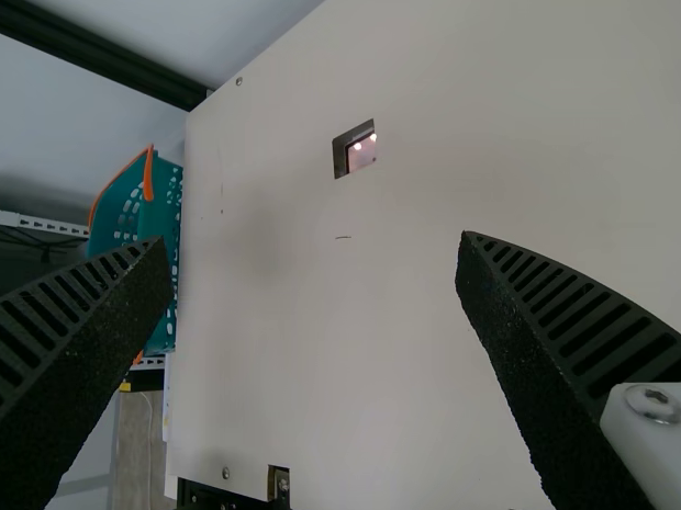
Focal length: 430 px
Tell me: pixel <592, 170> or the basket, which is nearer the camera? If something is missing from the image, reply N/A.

pixel <592, 170>

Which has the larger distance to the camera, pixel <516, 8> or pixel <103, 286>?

pixel <516, 8>

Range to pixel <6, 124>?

around 87.6 cm

